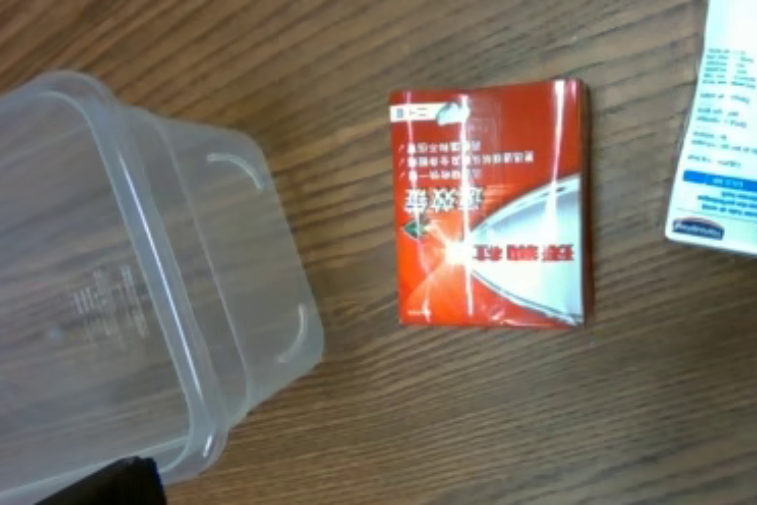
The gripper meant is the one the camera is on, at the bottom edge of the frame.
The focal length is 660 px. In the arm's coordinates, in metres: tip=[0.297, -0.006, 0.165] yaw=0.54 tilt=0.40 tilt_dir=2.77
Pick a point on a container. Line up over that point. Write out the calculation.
Container: pixel (70, 308)
Spot straight below the gripper: (571, 307)
Offset right in the picture ≈ -0.257 m
Offset up in the picture ≈ -0.022 m
Picture right, in the arm's axes = (cos(yaw), sin(yaw)) = (cos(0.54), sin(0.54)) = (0.858, 0.514)
Picture up, in the arm's axes = (-sin(yaw), cos(yaw)) = (-0.514, 0.858)
Move = offset right × picture right + offset up × picture up = -0.257 × (0.858, 0.514) + (-0.022) × (-0.514, 0.858) = (-0.209, -0.151) m
Target = tip + move = (0.297, -0.006) + (-0.209, -0.151) = (0.088, -0.157) m
Distance to move = √((-0.209)² + (-0.151)²) = 0.258 m
Lined up before the move (within 0.02 m)? 0.258 ≥ 0.02, so no
